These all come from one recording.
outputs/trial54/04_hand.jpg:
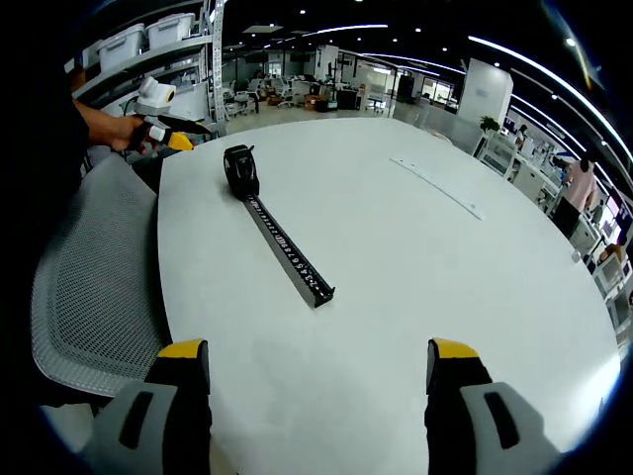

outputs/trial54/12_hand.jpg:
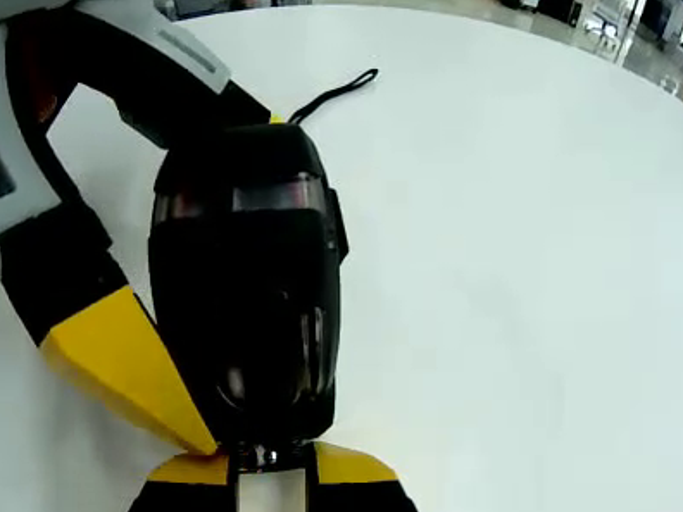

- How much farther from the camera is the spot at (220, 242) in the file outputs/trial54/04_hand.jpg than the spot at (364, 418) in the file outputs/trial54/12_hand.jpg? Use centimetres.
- 15 centimeters.
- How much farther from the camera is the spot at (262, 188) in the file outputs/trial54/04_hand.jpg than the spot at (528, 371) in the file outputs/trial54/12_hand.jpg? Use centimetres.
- 23 centimeters.
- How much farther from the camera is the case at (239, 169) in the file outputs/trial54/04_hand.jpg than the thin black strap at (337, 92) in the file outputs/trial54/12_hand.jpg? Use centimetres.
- 7 centimeters.
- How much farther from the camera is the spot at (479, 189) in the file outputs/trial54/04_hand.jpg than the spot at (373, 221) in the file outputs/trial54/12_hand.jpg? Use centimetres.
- 31 centimeters.
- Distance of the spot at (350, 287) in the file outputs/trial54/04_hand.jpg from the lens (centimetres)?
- 25 centimeters.
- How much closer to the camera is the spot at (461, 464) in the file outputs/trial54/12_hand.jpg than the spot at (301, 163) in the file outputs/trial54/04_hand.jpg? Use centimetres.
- 34 centimeters.
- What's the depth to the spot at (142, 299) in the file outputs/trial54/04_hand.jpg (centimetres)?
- 20 centimeters.
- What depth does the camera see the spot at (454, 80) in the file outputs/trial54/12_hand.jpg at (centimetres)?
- 29 centimeters.
